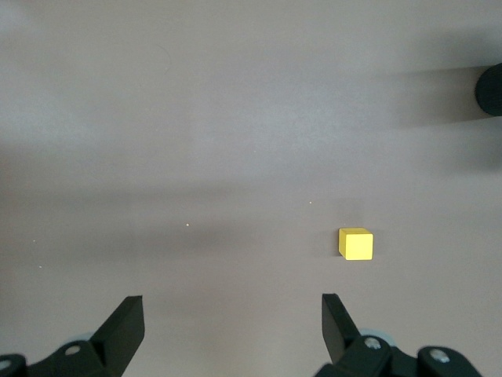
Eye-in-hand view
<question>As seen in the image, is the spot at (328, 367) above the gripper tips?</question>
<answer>No</answer>
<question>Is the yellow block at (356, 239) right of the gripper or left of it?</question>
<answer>Right</answer>
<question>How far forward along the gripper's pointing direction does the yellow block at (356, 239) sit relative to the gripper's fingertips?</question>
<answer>0.387 metres</answer>
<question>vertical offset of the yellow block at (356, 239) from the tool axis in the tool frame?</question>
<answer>0.078 metres down</answer>
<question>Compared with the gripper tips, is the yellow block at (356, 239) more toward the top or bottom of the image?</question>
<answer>Top</answer>
